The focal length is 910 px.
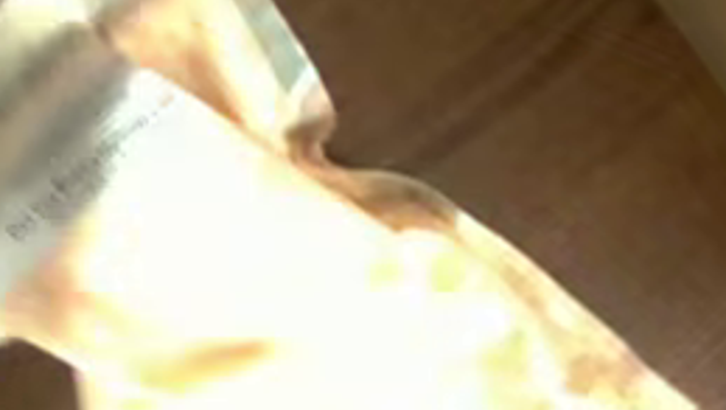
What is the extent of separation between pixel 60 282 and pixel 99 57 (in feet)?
0.18

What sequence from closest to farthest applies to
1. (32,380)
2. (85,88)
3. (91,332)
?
(91,332), (85,88), (32,380)

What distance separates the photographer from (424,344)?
0.667 feet

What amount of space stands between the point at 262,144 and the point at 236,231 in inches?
0.80

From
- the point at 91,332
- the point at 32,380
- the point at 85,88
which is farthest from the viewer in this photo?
the point at 32,380

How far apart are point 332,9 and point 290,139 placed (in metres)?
0.06

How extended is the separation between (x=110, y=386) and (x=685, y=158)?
178mm

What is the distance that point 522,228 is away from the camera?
256 millimetres

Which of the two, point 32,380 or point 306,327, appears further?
point 32,380

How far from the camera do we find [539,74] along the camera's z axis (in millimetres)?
263

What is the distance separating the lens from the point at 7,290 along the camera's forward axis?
0.18m

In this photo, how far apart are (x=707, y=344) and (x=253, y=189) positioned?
14.7 centimetres

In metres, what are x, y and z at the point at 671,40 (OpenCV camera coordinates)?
(0.091, -0.049, 0.273)

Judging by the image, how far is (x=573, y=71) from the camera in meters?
0.27

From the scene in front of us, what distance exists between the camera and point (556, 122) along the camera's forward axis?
26.2 cm

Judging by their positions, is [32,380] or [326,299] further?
[32,380]

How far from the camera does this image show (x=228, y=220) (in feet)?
0.63

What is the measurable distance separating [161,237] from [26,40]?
2.65 inches

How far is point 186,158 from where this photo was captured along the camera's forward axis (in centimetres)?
19.2

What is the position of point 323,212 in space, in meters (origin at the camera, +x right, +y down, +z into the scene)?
(-0.009, 0.001, 0.196)

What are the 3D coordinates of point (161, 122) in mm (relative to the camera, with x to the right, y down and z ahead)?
(-44, -18, 193)

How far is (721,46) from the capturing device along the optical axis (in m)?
0.27
